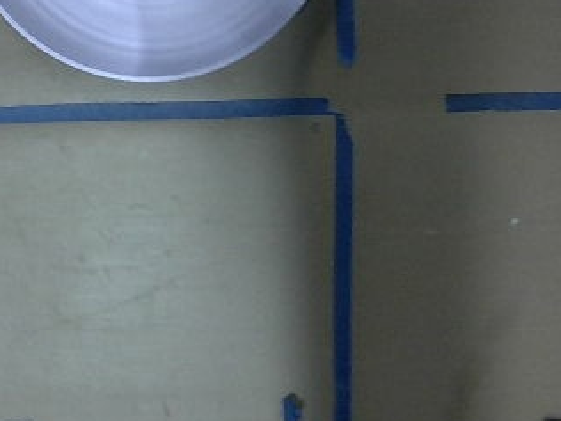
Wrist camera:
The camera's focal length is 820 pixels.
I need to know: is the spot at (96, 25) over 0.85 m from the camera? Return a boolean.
false
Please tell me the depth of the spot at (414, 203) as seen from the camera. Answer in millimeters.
Estimated at 474 mm.
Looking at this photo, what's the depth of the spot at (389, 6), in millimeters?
It's about 443 mm away.
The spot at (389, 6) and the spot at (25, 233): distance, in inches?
Roughly 9.6 in.
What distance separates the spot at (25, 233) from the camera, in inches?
Close to 18.5 in.
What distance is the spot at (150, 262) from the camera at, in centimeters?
Maybe 47.8 cm.
